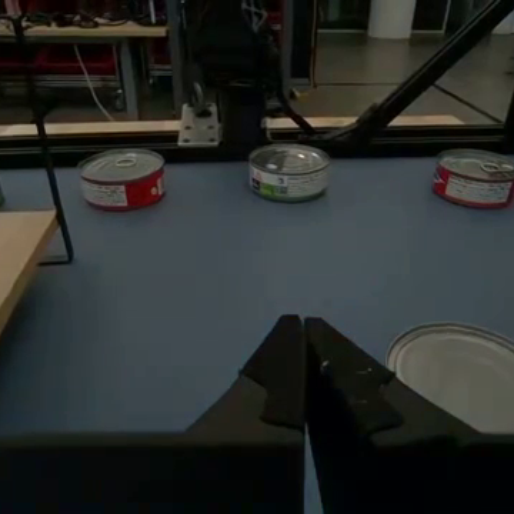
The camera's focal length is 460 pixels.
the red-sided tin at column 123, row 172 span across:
3 inches
